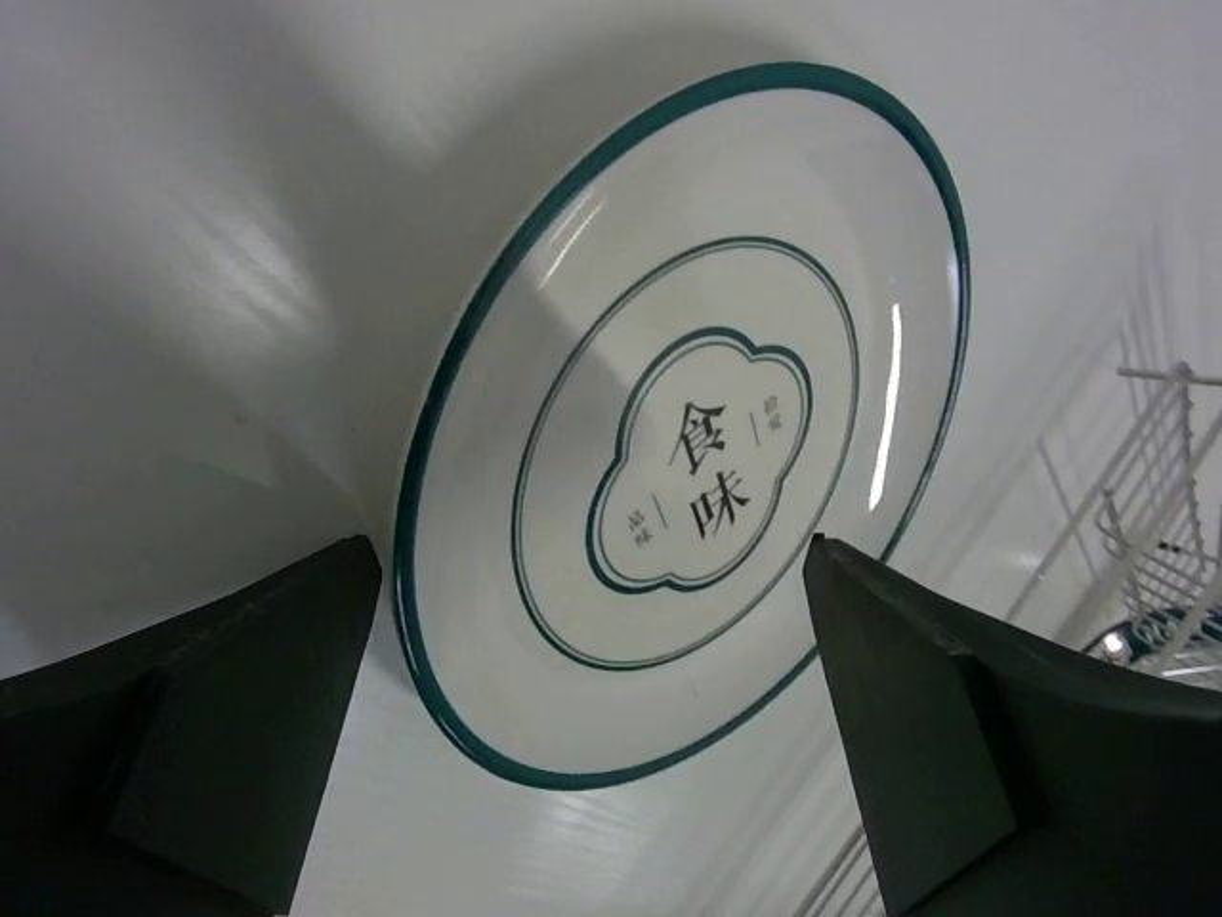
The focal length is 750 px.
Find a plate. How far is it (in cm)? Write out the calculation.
Location: (701, 363)
Opposite edges: (454, 740), (904, 109)
Apparent size = √((904 − 454)² + (740 − 109)²) = 775 px
True size ≈ 19.6 cm
Depth = focal length × true size ÷ apparent size = 750 × 19.6 ÷ 775 = 19.0 cm
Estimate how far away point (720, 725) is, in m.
0.258
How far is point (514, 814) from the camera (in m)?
0.214
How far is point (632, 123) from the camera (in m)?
0.147
